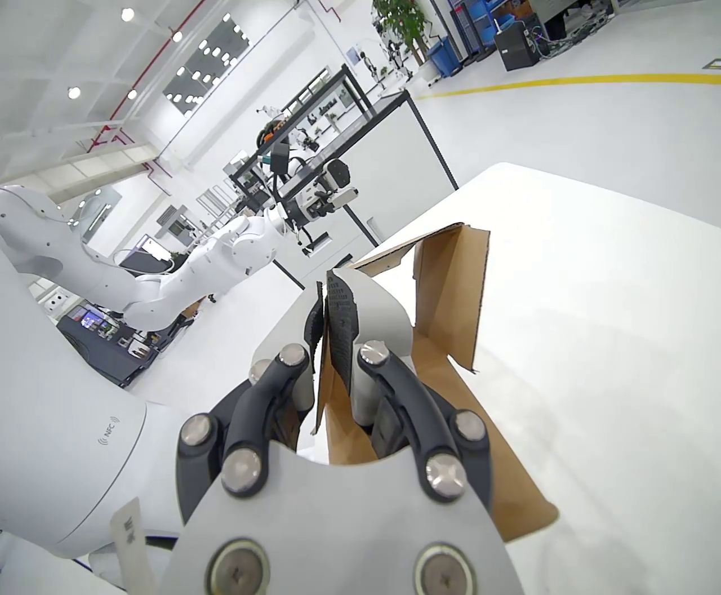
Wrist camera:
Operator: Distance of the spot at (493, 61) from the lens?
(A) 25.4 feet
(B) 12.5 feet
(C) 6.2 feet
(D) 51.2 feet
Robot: (B)
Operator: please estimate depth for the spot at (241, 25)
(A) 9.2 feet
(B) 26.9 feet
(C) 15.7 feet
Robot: (C)
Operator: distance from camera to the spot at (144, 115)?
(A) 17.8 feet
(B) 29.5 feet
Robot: (A)
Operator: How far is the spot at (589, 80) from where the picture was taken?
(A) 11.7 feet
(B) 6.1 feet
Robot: (B)
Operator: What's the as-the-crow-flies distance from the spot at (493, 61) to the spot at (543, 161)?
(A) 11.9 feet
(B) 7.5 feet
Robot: (A)
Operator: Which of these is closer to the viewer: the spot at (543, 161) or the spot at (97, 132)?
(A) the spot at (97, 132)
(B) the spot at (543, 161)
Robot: (B)
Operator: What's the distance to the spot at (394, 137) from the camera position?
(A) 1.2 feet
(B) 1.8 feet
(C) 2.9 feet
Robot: (C)
